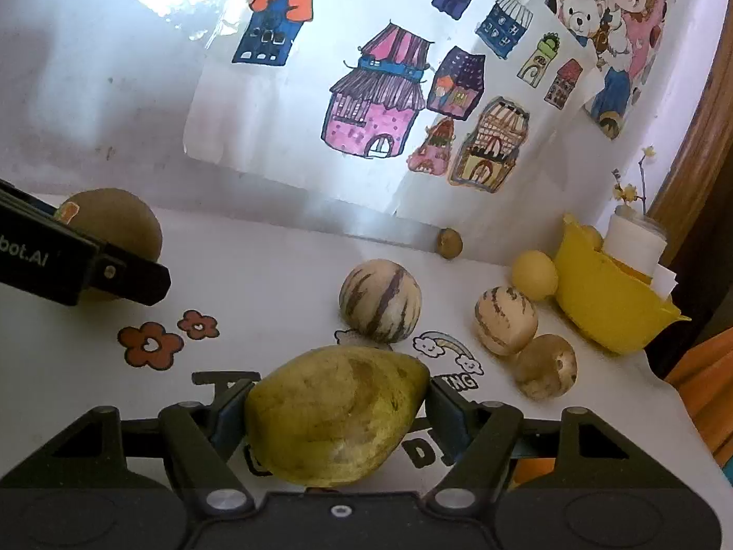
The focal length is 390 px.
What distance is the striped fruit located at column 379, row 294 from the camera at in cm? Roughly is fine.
23 cm

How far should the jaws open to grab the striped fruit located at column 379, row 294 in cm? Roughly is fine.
5 cm

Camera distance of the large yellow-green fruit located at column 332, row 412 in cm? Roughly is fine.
11 cm

